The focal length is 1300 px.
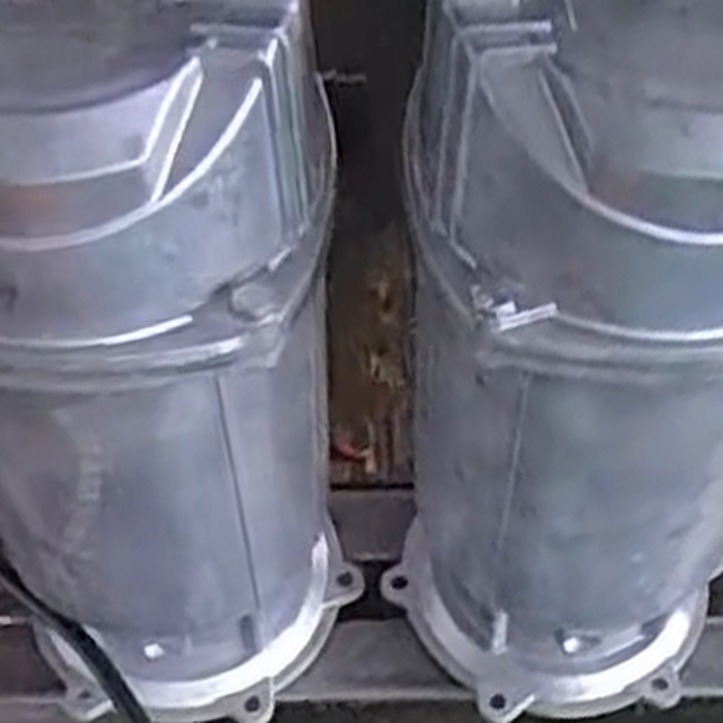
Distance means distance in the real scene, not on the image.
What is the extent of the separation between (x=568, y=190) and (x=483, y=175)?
0.03 metres

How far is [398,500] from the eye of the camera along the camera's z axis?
57.9 cm

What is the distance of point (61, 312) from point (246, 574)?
5.68 inches

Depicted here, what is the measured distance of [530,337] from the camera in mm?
328

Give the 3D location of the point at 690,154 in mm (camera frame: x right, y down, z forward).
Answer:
(73, -46, 290)

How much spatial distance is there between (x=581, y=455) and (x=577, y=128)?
11.2cm

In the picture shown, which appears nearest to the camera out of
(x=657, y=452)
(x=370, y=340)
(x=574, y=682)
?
(x=657, y=452)

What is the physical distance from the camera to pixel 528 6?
1.006ft

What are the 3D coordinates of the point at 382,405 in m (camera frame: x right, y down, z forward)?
(0.010, 0.021, 0.603)

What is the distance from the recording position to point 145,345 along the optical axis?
32.3 cm

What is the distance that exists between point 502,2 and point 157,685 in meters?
0.30

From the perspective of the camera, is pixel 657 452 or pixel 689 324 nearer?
pixel 689 324

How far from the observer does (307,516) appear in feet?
1.52

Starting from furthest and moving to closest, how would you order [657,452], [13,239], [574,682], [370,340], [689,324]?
1. [370,340]
2. [574,682]
3. [657,452]
4. [689,324]
5. [13,239]

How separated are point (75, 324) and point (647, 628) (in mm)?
287

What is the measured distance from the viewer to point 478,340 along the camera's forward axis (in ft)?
1.09

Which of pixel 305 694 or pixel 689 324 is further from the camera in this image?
pixel 305 694

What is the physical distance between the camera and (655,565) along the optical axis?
0.42 m

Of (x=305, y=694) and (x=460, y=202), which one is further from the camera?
(x=305, y=694)

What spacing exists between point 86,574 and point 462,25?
216 millimetres

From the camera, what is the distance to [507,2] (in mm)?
306

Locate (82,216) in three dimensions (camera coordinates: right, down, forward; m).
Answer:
(-0.062, -0.032, 0.300)

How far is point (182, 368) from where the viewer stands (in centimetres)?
32.8
